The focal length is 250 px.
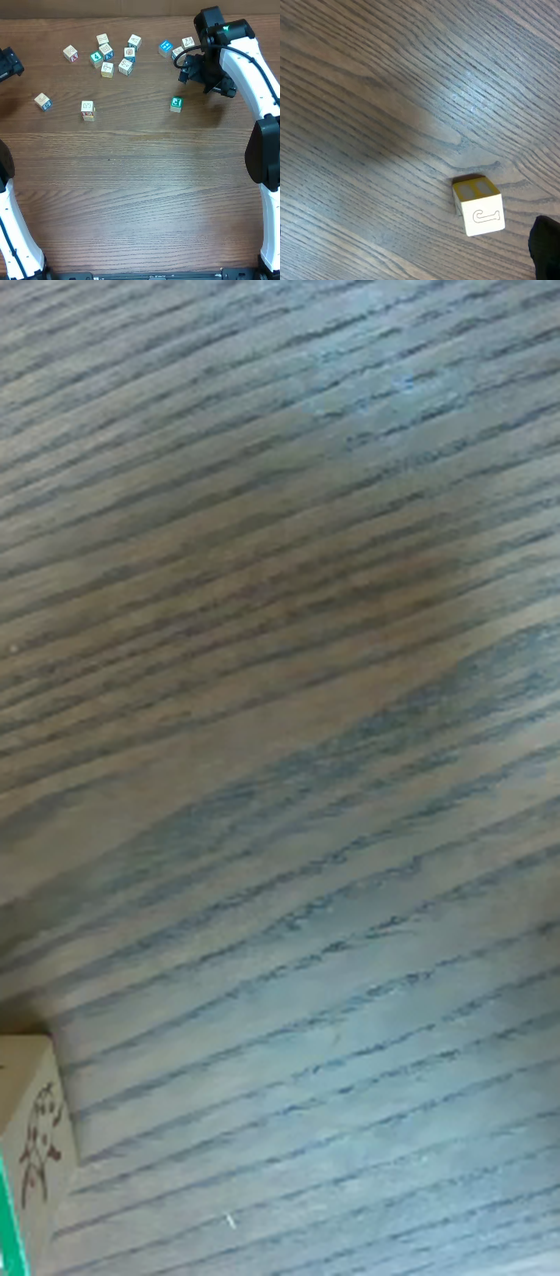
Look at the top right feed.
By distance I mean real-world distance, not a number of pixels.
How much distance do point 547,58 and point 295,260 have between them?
0.878 feet

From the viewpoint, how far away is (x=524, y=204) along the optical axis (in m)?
0.226

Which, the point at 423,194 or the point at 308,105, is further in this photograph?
the point at 423,194

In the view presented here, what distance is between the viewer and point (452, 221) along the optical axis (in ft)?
0.732

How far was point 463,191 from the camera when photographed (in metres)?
0.198

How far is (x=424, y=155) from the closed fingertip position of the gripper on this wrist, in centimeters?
11.1

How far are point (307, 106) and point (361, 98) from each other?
1.61 inches

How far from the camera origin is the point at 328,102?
183 mm

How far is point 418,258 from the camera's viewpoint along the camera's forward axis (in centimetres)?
23.1

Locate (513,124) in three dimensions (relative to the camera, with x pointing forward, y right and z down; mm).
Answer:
(204, 72, -12)

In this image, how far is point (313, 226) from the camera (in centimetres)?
21.0

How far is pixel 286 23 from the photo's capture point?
0.165 m

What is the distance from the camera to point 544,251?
0.281 ft

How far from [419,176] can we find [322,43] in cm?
12.5

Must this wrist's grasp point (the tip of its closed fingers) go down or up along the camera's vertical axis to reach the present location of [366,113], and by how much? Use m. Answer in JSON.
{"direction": "up", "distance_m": 0.054}

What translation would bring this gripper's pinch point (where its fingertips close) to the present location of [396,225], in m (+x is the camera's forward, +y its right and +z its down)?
(0.124, -0.011, 0.040)

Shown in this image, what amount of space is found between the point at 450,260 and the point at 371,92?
6.61 inches

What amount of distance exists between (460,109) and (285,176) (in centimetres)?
14.9

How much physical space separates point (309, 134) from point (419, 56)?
10.1 cm

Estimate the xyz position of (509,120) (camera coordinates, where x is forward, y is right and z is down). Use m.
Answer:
(0.203, 0.068, -0.015)

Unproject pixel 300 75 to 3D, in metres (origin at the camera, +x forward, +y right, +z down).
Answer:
(0.175, -0.087, -0.047)

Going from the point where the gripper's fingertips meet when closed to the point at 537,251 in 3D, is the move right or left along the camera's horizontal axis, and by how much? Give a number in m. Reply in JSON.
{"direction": "right", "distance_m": 0.050}

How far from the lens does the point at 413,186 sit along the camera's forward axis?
0.210 m

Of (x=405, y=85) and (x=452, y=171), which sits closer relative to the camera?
(x=405, y=85)

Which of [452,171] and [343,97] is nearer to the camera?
[343,97]
